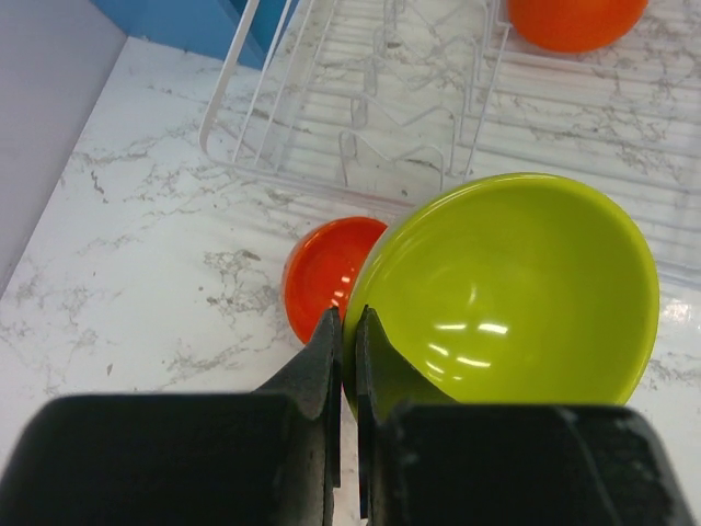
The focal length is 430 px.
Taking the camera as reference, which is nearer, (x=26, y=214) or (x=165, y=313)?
(x=165, y=313)

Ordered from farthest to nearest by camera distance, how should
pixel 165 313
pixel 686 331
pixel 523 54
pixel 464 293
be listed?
pixel 165 313, pixel 523 54, pixel 686 331, pixel 464 293

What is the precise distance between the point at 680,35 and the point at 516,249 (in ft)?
1.14

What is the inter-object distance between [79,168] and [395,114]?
0.36 m

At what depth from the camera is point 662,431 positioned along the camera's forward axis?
0.32 metres

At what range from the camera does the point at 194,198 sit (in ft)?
1.45

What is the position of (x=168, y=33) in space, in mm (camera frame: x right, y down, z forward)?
(-203, -249, 457)

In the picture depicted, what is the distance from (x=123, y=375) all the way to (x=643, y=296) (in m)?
0.44

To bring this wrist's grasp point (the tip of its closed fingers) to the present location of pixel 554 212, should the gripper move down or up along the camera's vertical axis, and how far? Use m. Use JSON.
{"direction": "up", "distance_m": 0.037}

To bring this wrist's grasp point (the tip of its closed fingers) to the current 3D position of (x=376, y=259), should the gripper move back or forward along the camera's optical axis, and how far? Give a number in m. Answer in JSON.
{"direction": "back", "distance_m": 0.021}

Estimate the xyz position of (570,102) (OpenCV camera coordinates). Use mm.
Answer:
(188, -143, 374)

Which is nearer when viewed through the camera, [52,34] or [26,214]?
[52,34]

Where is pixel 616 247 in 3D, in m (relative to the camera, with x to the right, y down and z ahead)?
(0.088, -0.006, 0.145)

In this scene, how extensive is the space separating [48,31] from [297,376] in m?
0.53

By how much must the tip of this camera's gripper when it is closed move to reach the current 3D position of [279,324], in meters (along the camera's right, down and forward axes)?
(-0.070, 0.037, 0.248)

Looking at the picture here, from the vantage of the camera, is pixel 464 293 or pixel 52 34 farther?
pixel 52 34

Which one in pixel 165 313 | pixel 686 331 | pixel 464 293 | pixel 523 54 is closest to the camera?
pixel 464 293

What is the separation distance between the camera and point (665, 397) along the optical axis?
0.32 meters

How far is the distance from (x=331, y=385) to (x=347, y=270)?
260 mm

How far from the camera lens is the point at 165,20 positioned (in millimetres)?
428

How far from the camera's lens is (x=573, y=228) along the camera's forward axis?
15.1cm

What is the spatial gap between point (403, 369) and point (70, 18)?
548 millimetres

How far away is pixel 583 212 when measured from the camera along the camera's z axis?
0.467 feet

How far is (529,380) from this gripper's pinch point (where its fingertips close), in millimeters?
80

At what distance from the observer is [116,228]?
45.9cm

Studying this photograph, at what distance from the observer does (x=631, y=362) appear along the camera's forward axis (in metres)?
0.15

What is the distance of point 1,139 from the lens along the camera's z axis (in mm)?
429
